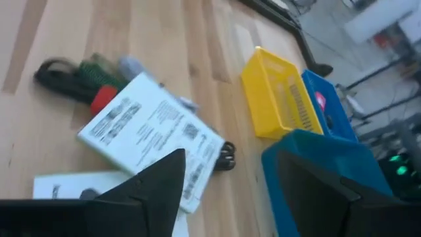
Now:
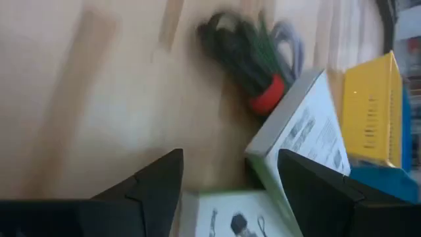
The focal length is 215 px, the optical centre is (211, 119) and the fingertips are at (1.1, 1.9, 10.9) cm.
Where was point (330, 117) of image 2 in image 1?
[166, 101]
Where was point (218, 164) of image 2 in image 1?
[76, 158]
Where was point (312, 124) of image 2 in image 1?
[137, 108]
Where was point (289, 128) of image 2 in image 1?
[104, 113]
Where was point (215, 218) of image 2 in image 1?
[57, 190]
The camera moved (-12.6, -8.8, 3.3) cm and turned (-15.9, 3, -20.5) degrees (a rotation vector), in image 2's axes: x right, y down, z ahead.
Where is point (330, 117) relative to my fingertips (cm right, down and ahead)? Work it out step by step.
Match in image 1: (166, 101)
Lens distortion: small
With the camera's turn undone = (166, 101) rotated by (15.9, -3, 20.5) degrees = (172, 20)
Disparity in x = 172 - 330 = -158 px
Pixels from centre = 172 - 211 = -39 px
Depth = (focal length · move right - pixels from centre · move ahead) / disparity = (215 · (-12.6) - (-39) · 3.3) / (-158) = (-2709 - (-128.7)) / (-158) = -2580.3 / (-158) = 16.3 cm
Right of the camera = (x - centre x) · depth / focal length = (330 - 211) · 16.3 / 215 = 9.0 cm
Down from the camera = (y - centre y) · depth / focal length = (117 - 119) · 16.3 / 215 = -0.2 cm
Offset = (right, down, depth) - fingertips = (9.0, -0.2, 16.3) - (1.1, 1.9, 10.9) = (7.9, -2.1, 5.4) cm
Between the fingers? no
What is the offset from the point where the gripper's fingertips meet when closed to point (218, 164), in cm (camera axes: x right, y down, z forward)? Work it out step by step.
Match in image 1: (76, 158)
Lens distortion: small
With the camera's turn undone = (76, 158) rotated by (15.9, -3, 20.5) degrees = (62, 45)
Disparity in x = 62 - 218 = -156 px
Pixels from centre = 62 - 211 = -149 px
Depth = (focal length · move right - pixels from centre · move ahead) / disparity = (215 · (-12.6) - (-149) · 3.3) / (-156) = (-2709 - (-491.7)) / (-156) = -2217.3 / (-156) = 14.2 cm
Right of the camera = (x - centre x) · depth / focal length = (218 - 211) · 14.2 / 215 = 0.5 cm
Down from the camera = (y - centre y) · depth / focal length = (164 - 119) · 14.2 / 215 = 3.0 cm
Offset = (right, down, depth) - fingertips = (0.5, 3.0, 14.2) - (1.1, 1.9, 10.9) = (-0.6, 1.1, 3.3) cm
Between the fingers? no
